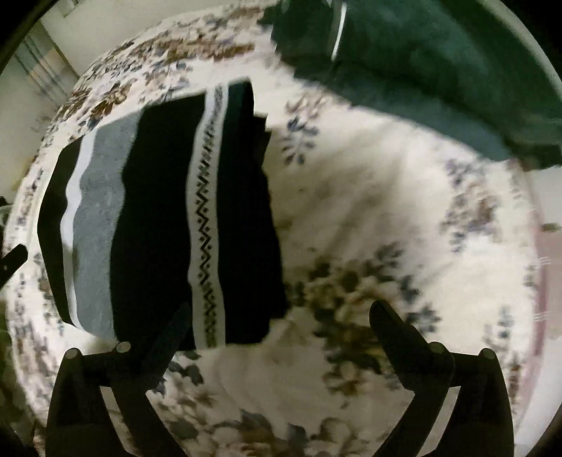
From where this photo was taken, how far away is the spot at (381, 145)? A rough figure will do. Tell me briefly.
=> The spot at (381, 145) sits about 8 inches away.
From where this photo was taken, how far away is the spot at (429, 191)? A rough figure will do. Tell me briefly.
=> The spot at (429, 191) sits about 8 inches away.
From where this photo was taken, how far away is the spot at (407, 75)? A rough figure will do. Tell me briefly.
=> The spot at (407, 75) sits about 8 inches away.
